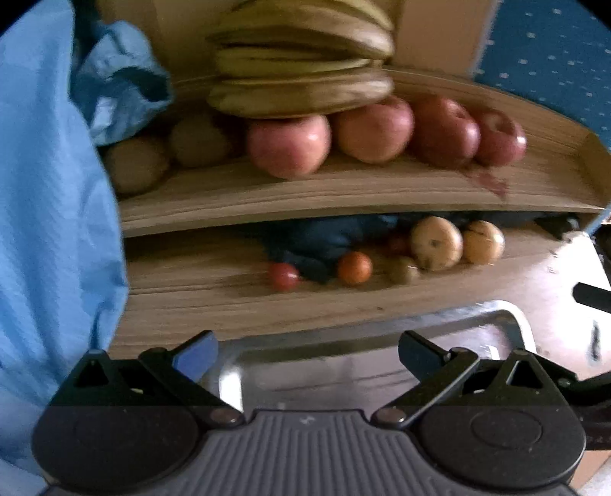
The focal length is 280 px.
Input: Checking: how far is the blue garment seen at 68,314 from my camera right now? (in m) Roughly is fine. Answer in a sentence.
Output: Seen from the camera, the blue garment seen at 68,314 lies at a depth of 0.14 meters.
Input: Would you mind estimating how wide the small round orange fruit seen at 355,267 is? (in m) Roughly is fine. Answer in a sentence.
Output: The small round orange fruit seen at 355,267 is approximately 0.03 meters in width.
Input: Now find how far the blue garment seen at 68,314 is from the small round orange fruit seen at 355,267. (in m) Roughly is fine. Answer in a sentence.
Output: As the crow flies, the small round orange fruit seen at 355,267 to the blue garment seen at 68,314 is 0.23 meters.
